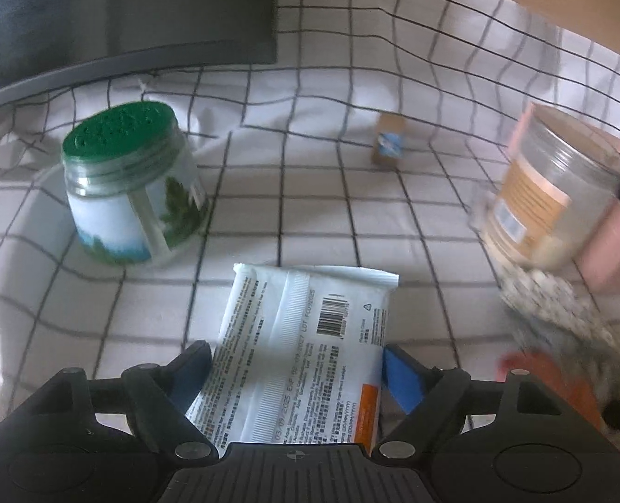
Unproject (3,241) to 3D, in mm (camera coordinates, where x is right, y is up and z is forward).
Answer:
(-188, 9, 150)

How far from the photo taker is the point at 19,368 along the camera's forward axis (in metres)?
0.128

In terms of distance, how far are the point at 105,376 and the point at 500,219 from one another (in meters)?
0.257

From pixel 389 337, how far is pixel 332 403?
0.060 metres

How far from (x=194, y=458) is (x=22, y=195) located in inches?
8.61

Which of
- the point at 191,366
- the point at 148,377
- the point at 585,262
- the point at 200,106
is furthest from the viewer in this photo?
the point at 200,106

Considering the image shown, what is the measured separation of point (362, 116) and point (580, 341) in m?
0.249

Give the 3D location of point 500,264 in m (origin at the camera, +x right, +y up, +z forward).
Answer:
(0.134, -0.008, 0.218)

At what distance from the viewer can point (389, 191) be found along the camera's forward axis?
0.262 meters

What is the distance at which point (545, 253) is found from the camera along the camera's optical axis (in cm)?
18.7

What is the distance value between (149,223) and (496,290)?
21.1cm

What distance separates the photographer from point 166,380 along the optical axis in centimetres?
9.4

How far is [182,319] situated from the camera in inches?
6.92

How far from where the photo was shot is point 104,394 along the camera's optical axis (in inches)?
2.96

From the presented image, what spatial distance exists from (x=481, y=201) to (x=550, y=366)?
15.8 centimetres

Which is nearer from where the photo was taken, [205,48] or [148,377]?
[148,377]

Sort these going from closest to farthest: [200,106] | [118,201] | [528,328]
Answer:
[118,201], [528,328], [200,106]

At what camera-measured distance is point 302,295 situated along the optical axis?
162mm

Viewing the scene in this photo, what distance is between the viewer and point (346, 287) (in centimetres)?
16.6

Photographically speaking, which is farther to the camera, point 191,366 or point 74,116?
point 74,116

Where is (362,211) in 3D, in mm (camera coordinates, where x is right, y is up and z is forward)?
(37, 28, 243)

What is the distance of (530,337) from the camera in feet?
0.554

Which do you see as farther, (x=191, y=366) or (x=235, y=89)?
(x=235, y=89)
